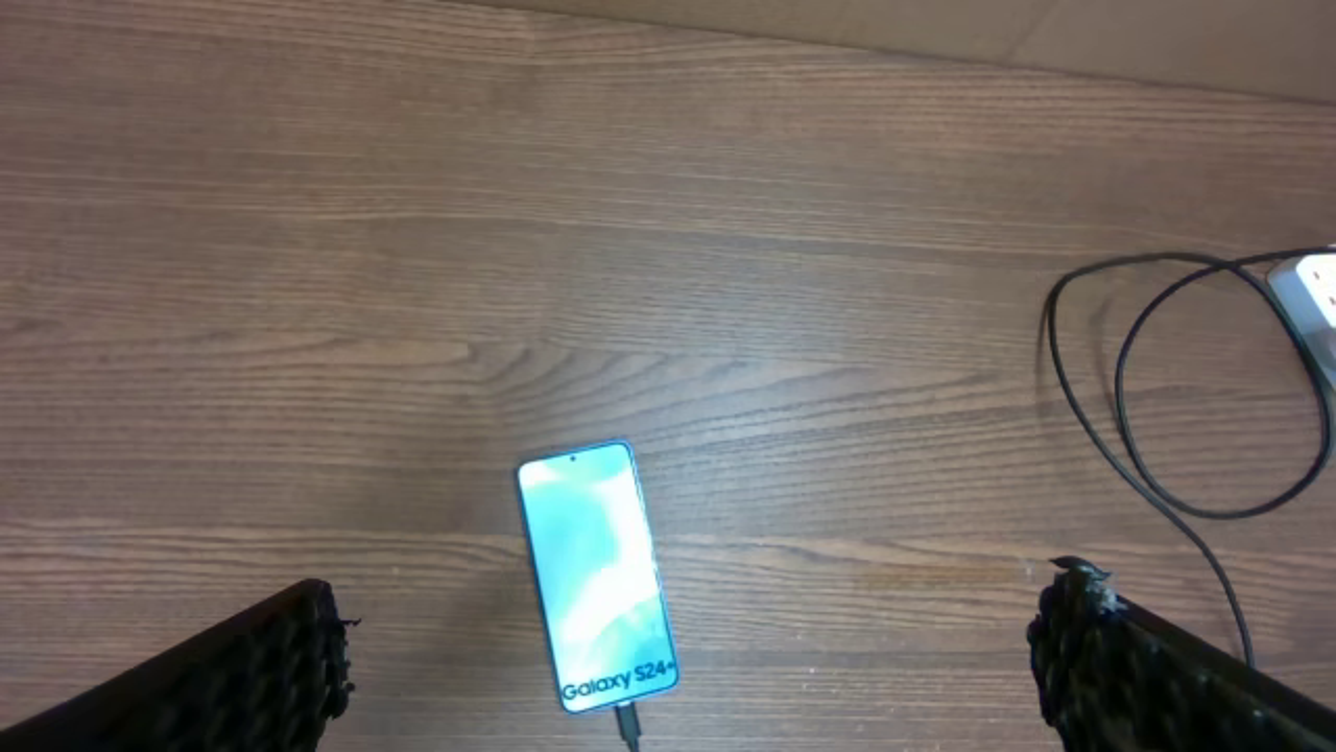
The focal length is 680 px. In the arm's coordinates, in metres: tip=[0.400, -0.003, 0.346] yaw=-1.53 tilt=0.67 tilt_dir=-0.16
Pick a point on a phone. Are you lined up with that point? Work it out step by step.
Phone: pixel (581, 502)
Spot straight below the gripper: (583, 534)
Gap right in the image ~ -0.002 m
Gap up in the image ~ 0.020 m
Image right, in the arm's axes = (cos(yaw), sin(yaw)) = (cos(-1.53), sin(-1.53)) = (0.041, -0.999)
Image up, in the arm's axes = (-sin(yaw), cos(yaw)) = (0.999, 0.041)
Move = gap right * image right + gap up * image up = -0.002 * (0.041, -0.999) + 0.020 * (0.999, 0.041) = (0.020, 0.003) m
Target = tip + move = (0.400, -0.003) + (0.020, 0.003) = (0.420, 0.000) m
Length of the move = sqrt(0.020**2 + 0.003**2) = 0.02022 m
Lined up (within 0.02 m)? 0.02022 >= 0.02, so no
